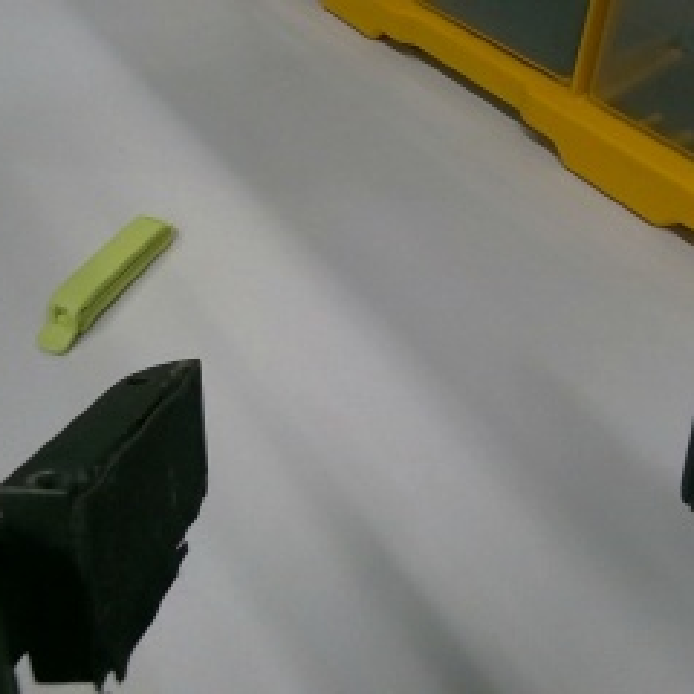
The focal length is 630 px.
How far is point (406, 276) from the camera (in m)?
0.238
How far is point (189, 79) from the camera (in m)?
0.333
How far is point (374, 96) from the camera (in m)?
0.314
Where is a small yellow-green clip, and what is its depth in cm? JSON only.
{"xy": [96, 281], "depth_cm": 22.6}
